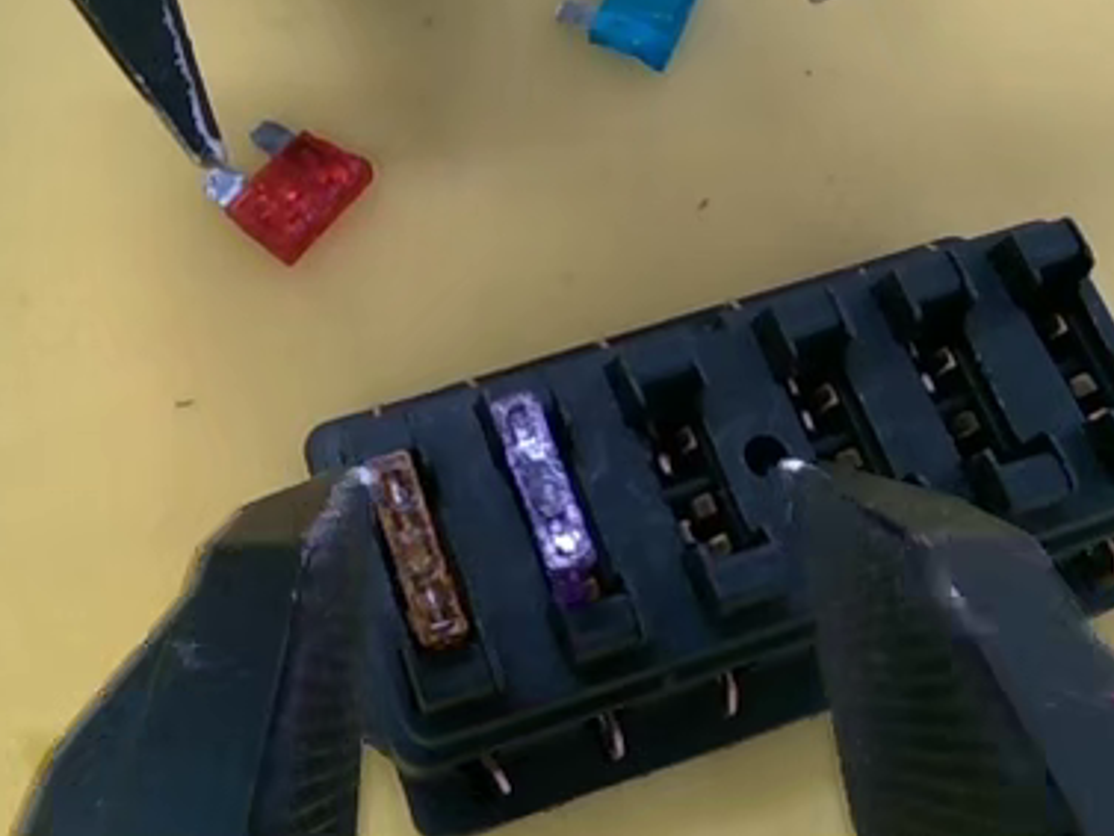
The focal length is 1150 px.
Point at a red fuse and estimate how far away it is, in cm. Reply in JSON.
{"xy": [299, 196], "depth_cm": 16.2}
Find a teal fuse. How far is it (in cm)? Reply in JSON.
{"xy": [639, 4], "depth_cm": 17.6}
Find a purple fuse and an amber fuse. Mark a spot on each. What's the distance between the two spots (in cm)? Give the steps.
Purple fuse: pixel (545, 500), depth ≈ 12.3 cm
Amber fuse: pixel (418, 547), depth ≈ 12.1 cm
Difference across the image ≈ 1.4 cm
Depth difference = 12.3 - 12.1 = 0.2 cm
Distance = √(difference across the image² + depth difference²) = √(1.4² + 0.2²) = 1.4 cm
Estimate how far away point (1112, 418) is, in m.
0.126
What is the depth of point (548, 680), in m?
0.118
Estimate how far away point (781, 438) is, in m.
0.126
